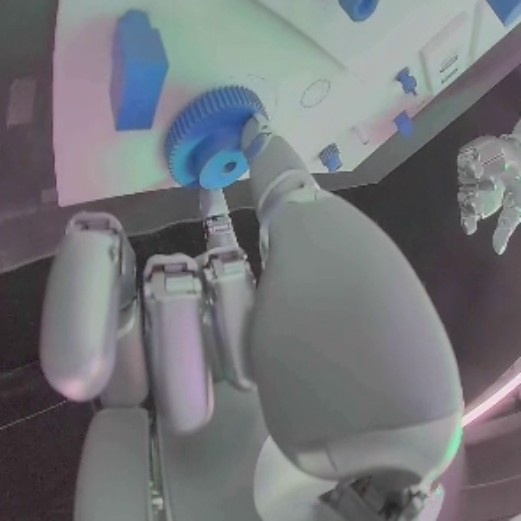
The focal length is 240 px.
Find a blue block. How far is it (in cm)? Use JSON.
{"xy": [138, 69], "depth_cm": 5.0}
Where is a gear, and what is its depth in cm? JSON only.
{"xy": [212, 143], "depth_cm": 11.2}
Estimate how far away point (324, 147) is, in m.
0.238
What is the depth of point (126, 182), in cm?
12.0
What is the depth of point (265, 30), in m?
0.089
